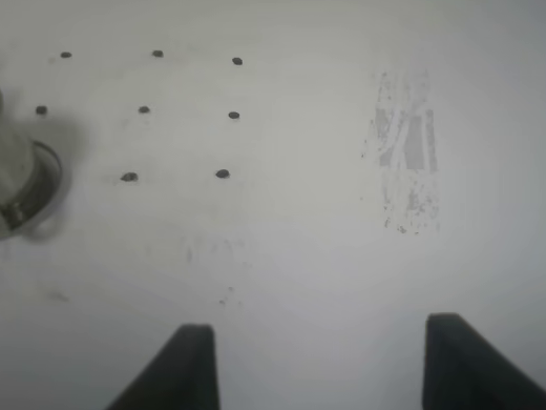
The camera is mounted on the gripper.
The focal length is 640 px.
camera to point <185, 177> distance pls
47.5 cm
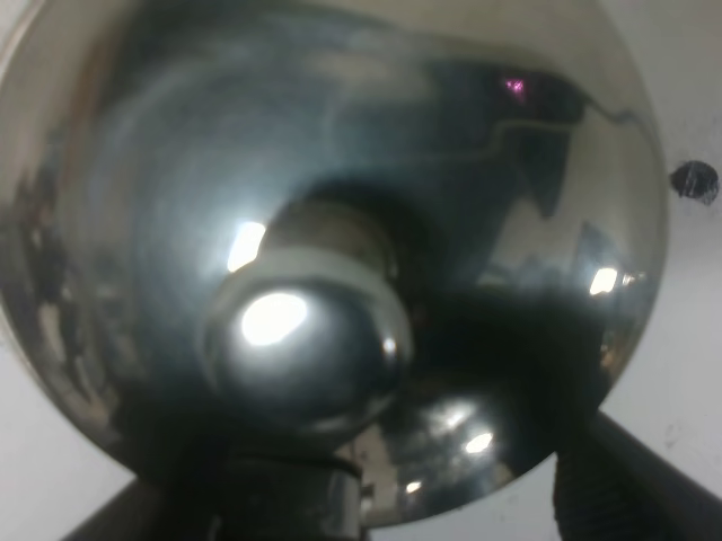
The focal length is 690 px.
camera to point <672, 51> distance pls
15.6 cm
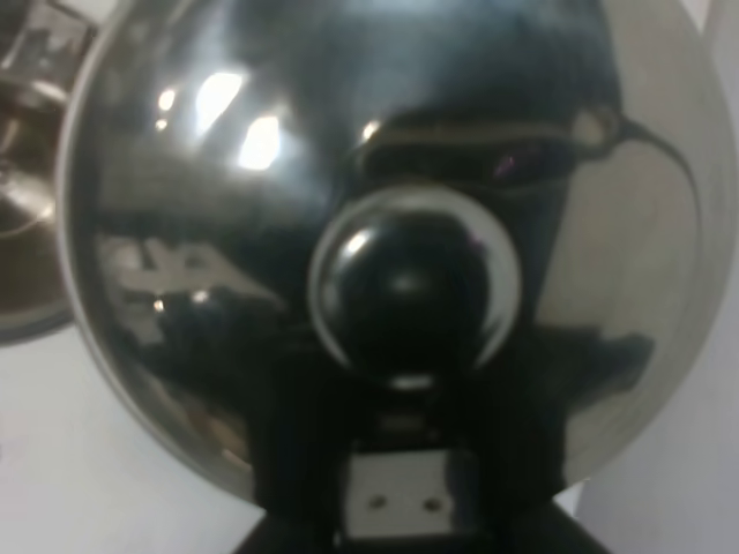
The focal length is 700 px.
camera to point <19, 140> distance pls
18.0 cm
